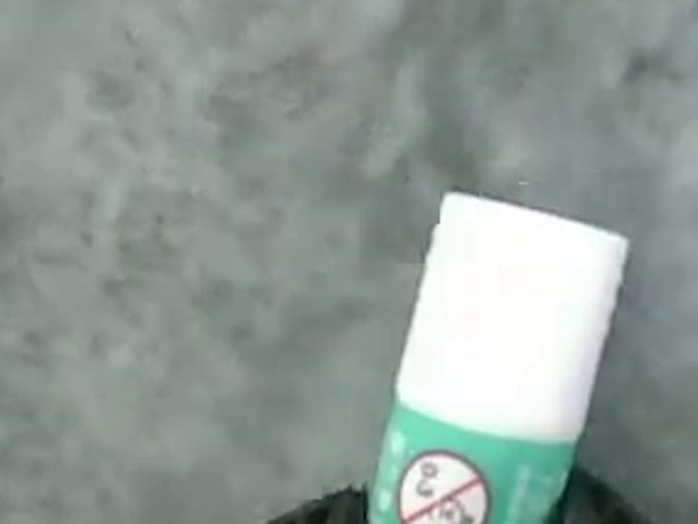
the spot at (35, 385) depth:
189 millimetres
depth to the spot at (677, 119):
152 millimetres
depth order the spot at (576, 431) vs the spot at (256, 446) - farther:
the spot at (256, 446)
